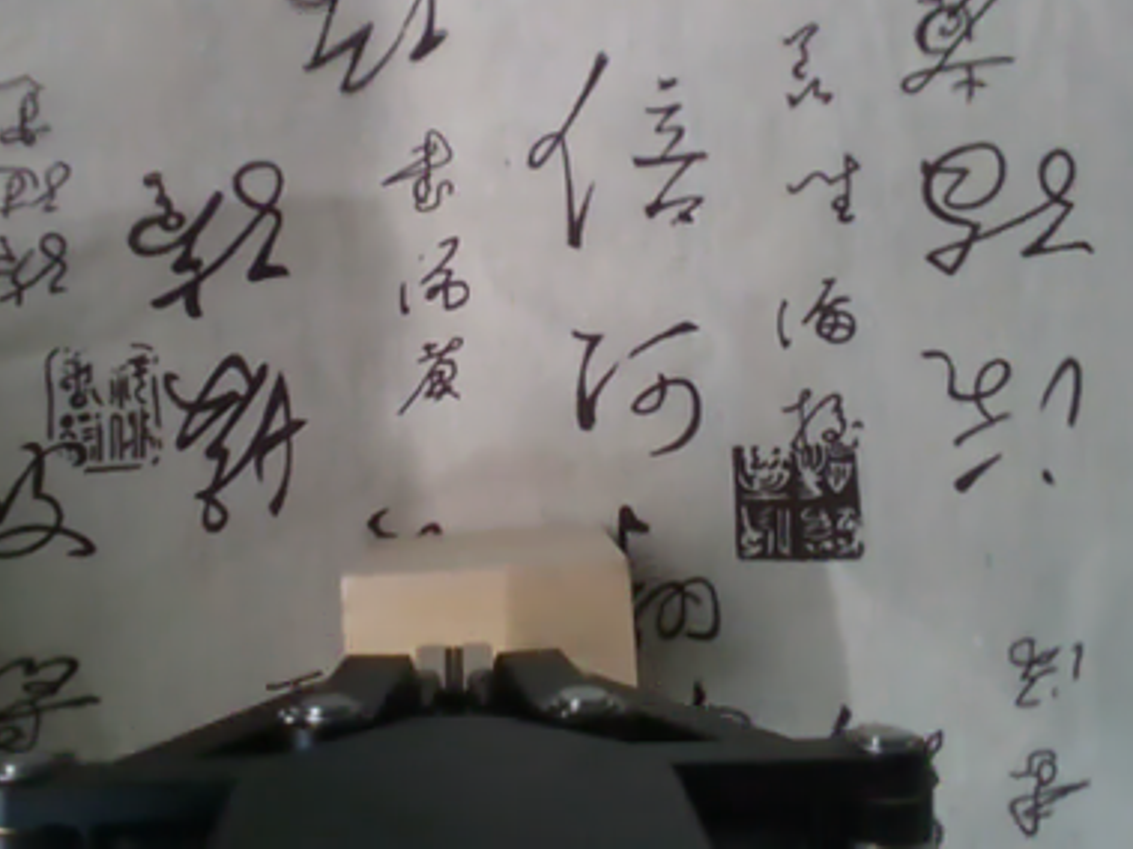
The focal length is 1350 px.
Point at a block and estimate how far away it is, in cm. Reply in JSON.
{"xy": [485, 593], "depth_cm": 27.6}
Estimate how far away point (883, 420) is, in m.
0.33
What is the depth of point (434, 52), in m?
0.34
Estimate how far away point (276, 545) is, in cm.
33.0
